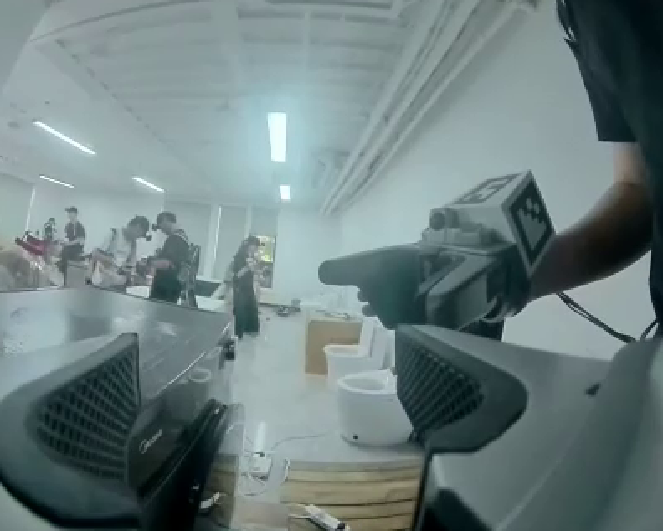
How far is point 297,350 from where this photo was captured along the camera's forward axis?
11.199 ft

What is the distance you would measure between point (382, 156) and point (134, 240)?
287.5cm

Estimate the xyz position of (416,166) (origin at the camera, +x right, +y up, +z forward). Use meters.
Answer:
(0.837, 0.906, 2.304)

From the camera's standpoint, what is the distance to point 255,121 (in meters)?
2.457

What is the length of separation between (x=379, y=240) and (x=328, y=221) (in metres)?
2.161

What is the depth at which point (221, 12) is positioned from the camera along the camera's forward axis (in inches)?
36.43

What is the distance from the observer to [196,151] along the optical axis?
3.173m

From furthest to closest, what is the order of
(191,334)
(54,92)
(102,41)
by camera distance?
(54,92) > (102,41) > (191,334)

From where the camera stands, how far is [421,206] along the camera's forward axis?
2.228m

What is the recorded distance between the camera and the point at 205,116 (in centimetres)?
229.5

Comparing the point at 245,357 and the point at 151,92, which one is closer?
the point at 151,92

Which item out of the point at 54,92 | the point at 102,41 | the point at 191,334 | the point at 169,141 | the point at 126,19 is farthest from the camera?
the point at 169,141

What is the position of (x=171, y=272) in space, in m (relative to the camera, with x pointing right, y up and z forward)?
(-1.471, -0.115, 2.064)

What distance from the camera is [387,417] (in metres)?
1.732

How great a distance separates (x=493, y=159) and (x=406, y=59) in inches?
30.95

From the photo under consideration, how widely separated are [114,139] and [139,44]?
7.346 feet

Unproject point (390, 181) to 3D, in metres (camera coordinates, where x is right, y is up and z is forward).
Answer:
(0.733, 0.969, 2.932)

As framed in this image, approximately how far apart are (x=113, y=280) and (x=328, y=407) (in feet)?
7.458

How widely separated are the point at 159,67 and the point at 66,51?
0.920 m

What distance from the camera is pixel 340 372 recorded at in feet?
8.153

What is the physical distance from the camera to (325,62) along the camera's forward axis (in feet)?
5.330

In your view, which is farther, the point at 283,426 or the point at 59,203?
the point at 59,203

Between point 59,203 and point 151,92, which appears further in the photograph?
point 59,203
